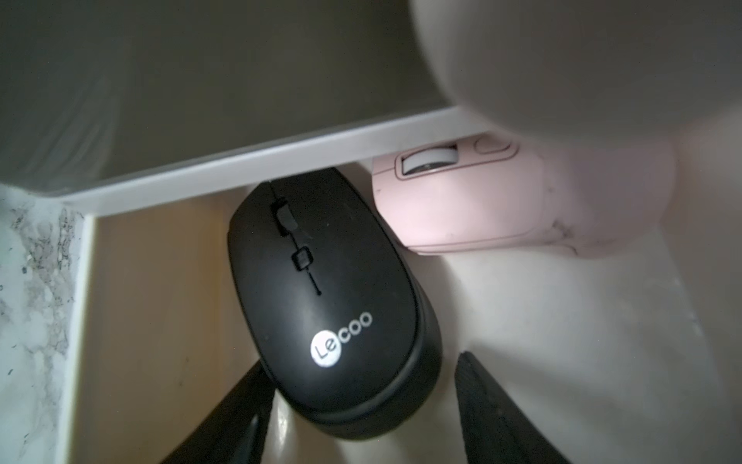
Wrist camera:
Would you say the black mouse is less than 1 cm from the gripper's fingertips? True or false?
Answer:
False
